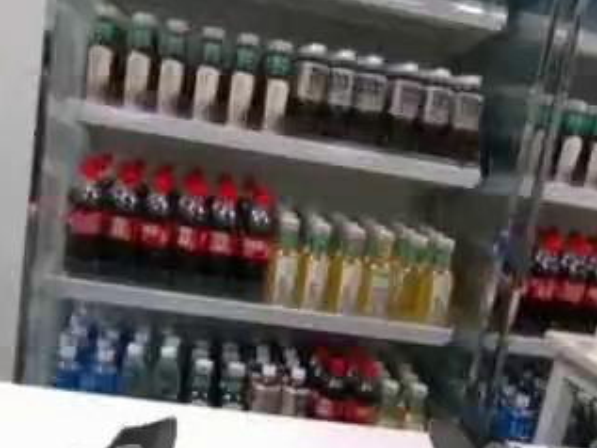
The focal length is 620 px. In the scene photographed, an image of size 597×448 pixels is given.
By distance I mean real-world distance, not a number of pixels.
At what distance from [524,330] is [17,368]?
1.101 m

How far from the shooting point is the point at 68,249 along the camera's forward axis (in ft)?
4.286

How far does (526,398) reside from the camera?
1479 mm

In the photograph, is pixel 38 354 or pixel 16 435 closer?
pixel 16 435

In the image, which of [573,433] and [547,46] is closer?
[547,46]

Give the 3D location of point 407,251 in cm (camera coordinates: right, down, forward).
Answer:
(24.4, 6.4, 141.5)

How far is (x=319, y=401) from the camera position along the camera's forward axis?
4.531 feet

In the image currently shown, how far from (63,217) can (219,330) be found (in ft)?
1.567

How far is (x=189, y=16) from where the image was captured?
5.239ft

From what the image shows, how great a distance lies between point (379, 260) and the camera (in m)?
1.394

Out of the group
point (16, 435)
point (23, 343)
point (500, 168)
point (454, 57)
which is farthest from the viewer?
point (454, 57)

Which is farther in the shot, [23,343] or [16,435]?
[23,343]

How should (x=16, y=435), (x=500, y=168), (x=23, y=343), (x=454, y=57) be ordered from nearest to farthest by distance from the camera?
(x=16, y=435) → (x=23, y=343) → (x=500, y=168) → (x=454, y=57)

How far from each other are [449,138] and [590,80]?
0.469 m

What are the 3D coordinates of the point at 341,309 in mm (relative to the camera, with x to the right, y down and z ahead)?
(95, 192, 1380)

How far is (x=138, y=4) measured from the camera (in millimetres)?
1592

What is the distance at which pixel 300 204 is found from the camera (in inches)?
65.56

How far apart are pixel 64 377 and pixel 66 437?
82.6cm

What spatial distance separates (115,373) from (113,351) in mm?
59

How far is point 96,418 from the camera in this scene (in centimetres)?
55.7

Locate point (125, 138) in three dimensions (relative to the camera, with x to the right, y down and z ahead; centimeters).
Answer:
(-43.9, -21.4, 157.4)

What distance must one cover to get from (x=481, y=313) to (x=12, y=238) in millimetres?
1319

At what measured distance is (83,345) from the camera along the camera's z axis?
4.445 feet
